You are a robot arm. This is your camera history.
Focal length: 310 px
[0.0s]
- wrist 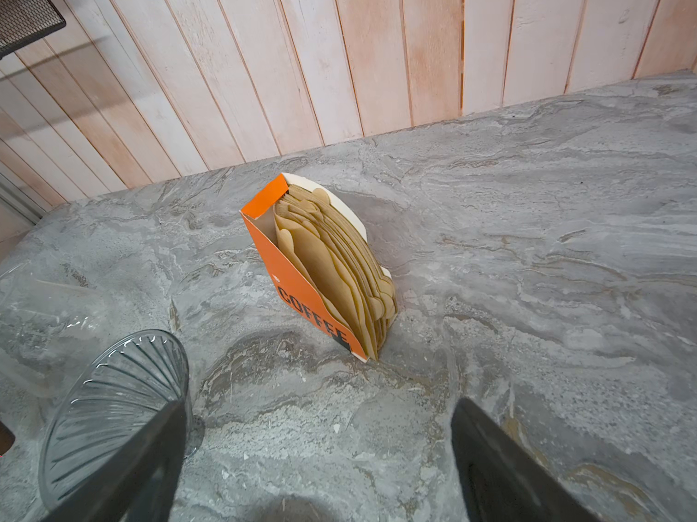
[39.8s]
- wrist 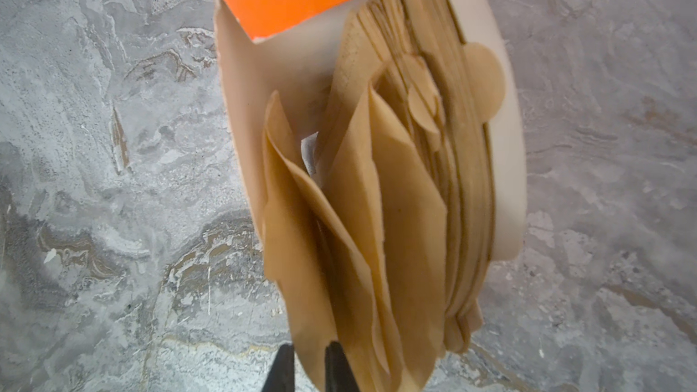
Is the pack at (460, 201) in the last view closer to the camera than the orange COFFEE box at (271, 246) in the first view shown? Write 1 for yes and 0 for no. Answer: 1
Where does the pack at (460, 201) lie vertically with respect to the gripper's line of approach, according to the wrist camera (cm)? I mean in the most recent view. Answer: 4.4 cm up
